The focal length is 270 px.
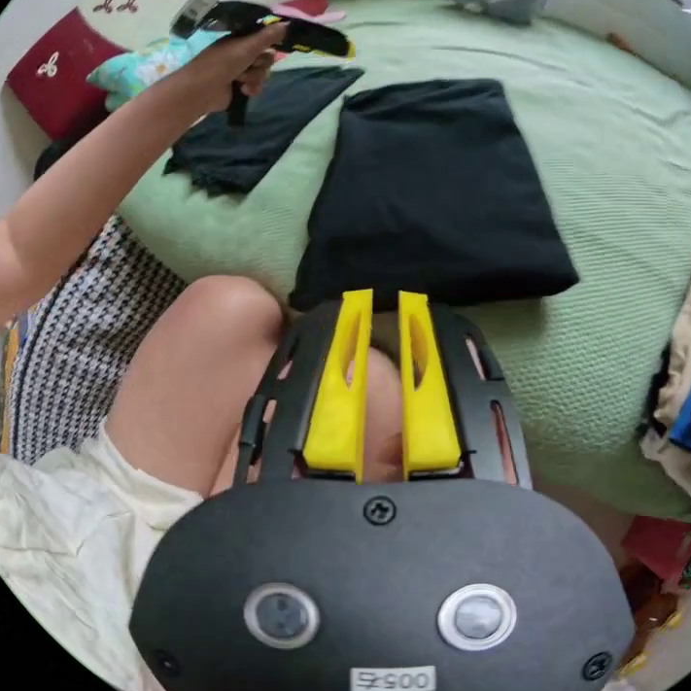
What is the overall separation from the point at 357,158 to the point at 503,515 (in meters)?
0.378

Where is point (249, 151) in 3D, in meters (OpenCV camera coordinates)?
(-0.170, -0.308, 0.362)

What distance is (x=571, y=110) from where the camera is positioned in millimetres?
244

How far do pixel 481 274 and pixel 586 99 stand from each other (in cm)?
52.6

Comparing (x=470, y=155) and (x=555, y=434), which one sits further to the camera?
(x=470, y=155)

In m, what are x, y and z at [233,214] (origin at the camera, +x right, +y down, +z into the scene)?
(-0.172, -0.187, 0.360)

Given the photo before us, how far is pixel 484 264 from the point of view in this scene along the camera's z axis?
0.702 feet

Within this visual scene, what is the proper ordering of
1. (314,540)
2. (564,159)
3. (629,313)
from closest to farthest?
(314,540), (629,313), (564,159)

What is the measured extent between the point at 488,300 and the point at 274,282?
241 mm

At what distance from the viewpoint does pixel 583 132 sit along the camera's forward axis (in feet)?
0.758

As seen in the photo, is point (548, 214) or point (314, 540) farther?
point (548, 214)

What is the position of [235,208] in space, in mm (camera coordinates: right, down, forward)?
(-171, -198, 361)

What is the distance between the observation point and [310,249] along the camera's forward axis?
0.272 m

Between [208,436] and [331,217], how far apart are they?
0.873 ft

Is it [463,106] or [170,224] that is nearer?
[463,106]

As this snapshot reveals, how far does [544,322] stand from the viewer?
8.57 inches

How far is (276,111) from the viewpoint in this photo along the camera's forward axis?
0.366 metres

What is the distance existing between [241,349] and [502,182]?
0.342m

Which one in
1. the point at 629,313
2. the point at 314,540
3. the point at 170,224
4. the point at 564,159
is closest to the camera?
the point at 314,540

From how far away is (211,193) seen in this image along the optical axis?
382 millimetres

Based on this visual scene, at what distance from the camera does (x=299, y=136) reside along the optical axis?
355 mm

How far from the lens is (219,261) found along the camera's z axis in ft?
1.190

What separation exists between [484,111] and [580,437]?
42.4cm
